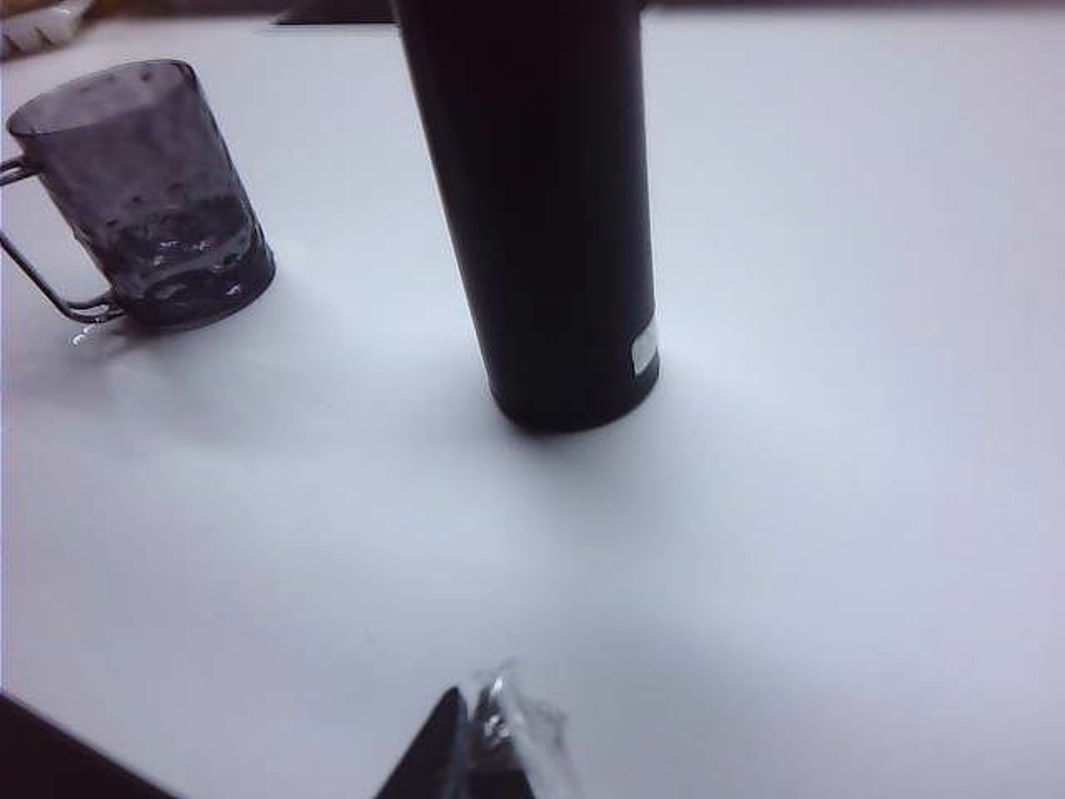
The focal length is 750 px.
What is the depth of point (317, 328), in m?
0.341
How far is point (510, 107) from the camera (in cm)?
19.2
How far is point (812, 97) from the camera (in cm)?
43.3
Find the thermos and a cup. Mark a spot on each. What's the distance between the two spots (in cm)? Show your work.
Thermos: pixel (541, 200), depth ≈ 20.9 cm
Cup: pixel (150, 192), depth ≈ 31.8 cm
Difference in the image plane ≈ 16.6 cm
Depth difference = 31.8 - 20.9 = 10.9 cm
Straight-line distance = √(difference in the image plane² + depth difference²) = √(16.6² + 10.9²) = 19.9 cm
